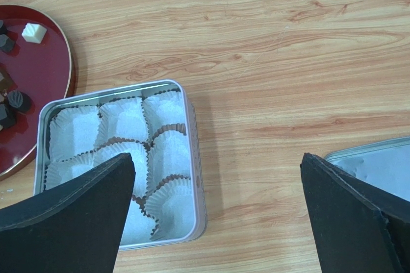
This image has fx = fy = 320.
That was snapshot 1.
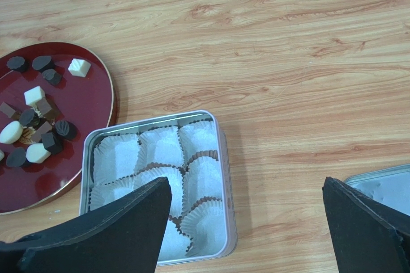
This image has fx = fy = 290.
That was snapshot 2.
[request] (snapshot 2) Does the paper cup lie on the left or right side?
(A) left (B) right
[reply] A
